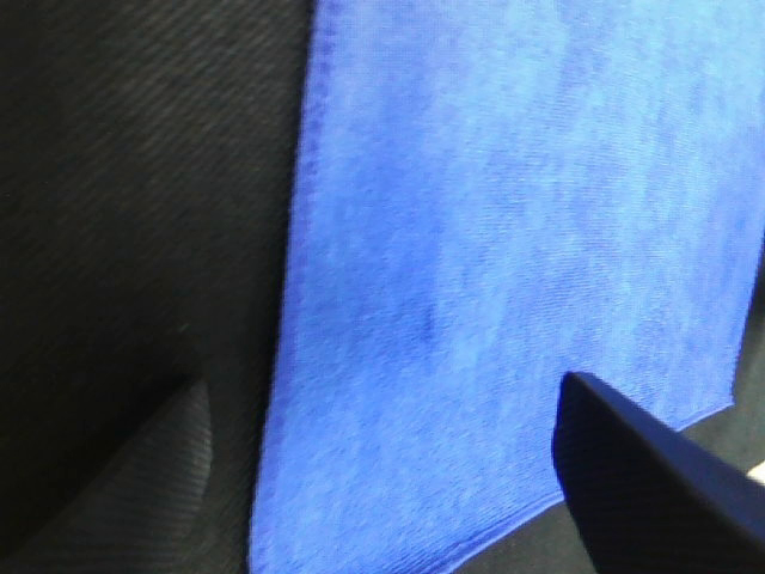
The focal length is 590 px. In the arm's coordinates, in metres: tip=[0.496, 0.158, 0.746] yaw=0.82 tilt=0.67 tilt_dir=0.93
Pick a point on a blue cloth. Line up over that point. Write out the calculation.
Blue cloth: at (530, 206)
Going straight down, the gripper lands at: (311, 369)
Error right in the image ≈ 0.087 m
Error up in the image ≈ 0.028 m
Image right, in the arm's axes = (cos(yaw), sin(yaw)) = (cos(0.82), sin(0.82)) = (0.682, 0.731)
Image up, in the arm's axes = (-sin(yaw), cos(yaw)) = (-0.731, 0.682)
Move = error right * image right + error up * image up = 0.087 * (0.682, 0.731) + 0.028 * (-0.731, 0.682) = (0.039, 0.083) m
Goal = tip + move = (0.496, 0.158) + (0.039, 0.083) = (0.535, 0.241) m
Length of the move = sqrt(0.039^2 + 0.083^2) = 0.092 m
Lined up already (within 0.02 m)? 0.092 >= 0.02, so no
